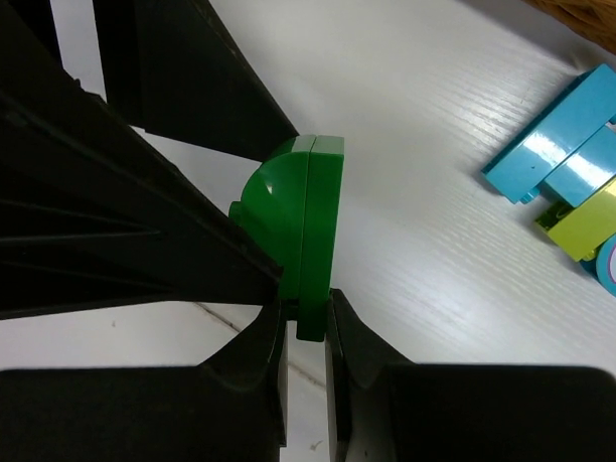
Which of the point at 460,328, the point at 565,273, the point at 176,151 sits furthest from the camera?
the point at 176,151

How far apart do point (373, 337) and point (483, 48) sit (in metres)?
0.173

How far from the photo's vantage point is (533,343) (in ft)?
0.716

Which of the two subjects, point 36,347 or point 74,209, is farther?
point 36,347

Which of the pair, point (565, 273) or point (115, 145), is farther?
point (565, 273)

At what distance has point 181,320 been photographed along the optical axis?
0.948 feet

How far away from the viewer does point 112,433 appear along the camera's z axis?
31 millimetres

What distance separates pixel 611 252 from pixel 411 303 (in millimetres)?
103

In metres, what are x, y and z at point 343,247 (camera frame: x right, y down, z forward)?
(0.022, 0.010, 0.243)

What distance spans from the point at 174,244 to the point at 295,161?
0.039 metres

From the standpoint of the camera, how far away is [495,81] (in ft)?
0.654

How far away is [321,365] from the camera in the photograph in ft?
0.867

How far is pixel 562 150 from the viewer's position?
0.169 metres

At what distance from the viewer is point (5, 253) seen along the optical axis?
9.5cm

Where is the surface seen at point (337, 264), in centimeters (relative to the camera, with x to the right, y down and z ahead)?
(1.8, 2.1, 24.6)

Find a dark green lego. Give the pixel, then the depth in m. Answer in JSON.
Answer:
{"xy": [303, 228], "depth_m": 0.116}

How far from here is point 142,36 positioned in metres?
0.131

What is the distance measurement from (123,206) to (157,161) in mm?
12
